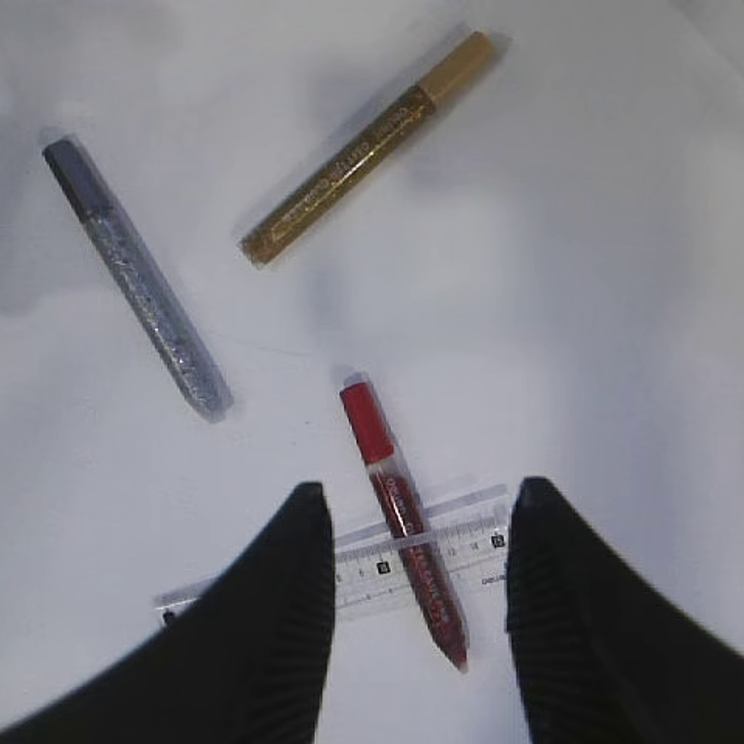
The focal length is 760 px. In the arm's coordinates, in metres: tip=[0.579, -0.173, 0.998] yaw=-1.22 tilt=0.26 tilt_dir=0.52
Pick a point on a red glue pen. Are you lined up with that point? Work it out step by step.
Red glue pen: at (400, 521)
Where the gripper would land: (428, 319)
Offset right in the picture ≈ -0.011 m
Offset up in the picture ≈ -0.083 m
Picture right, in the arm's axes = (cos(yaw), sin(yaw)) = (cos(-1.22), sin(-1.22)) = (0.344, -0.939)
Picture up, in the arm's axes = (-sin(yaw), cos(yaw)) = (0.939, 0.344)
Move = offset right * picture right + offset up * picture up = -0.011 * (0.344, -0.939) + (-0.083) * (0.939, 0.344) = (-0.082, -0.018) m
New position = tip + move = (0.579, -0.173) + (-0.082, -0.018) = (0.497, -0.191) m
Length of the move = sqrt((-0.082)^2 + (-0.018)^2) = 0.084 m
Lined up (within 0.02 m)? 0.084 >= 0.02, so no
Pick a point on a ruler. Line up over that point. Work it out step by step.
Ruler: at (475, 546)
Where the gripper would land: (428, 319)
Offset right in the picture ≈ 0.019 m
Offset up in the picture ≈ -0.092 m
Picture right, in the arm's axes = (cos(yaw), sin(yaw)) = (cos(-1.22), sin(-1.22)) = (0.344, -0.939)
Picture up, in the arm's axes = (-sin(yaw), cos(yaw)) = (0.939, 0.344)
Move = offset right * picture right + offset up * picture up = 0.019 * (0.344, -0.939) + (-0.092) * (0.939, 0.344) = (-0.080, -0.049) m
New position = tip + move = (0.579, -0.173) + (-0.080, -0.049) = (0.499, -0.222) m
Length of the move = sqrt((-0.080)^2 + (-0.049)^2) = 0.094 m
Already lined up (within 0.02 m)? 0.094 >= 0.02, so no
